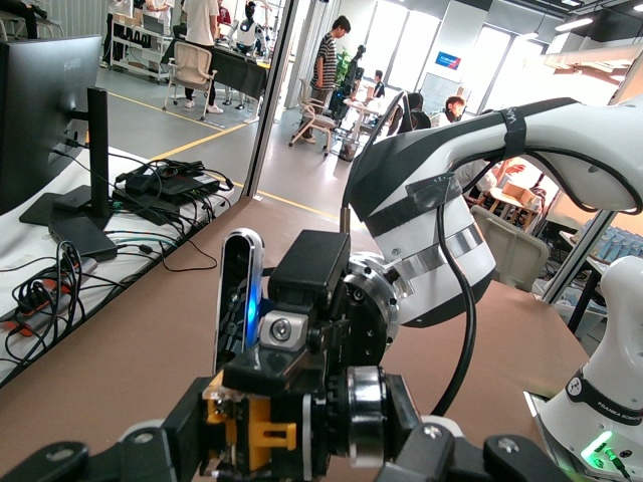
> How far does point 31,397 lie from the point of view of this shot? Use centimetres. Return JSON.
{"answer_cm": 58.1}
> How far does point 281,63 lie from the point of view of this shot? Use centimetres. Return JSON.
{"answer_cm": 143.1}
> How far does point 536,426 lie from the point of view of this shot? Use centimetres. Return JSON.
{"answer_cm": 86.5}
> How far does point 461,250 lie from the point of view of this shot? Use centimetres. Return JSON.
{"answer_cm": 36.5}
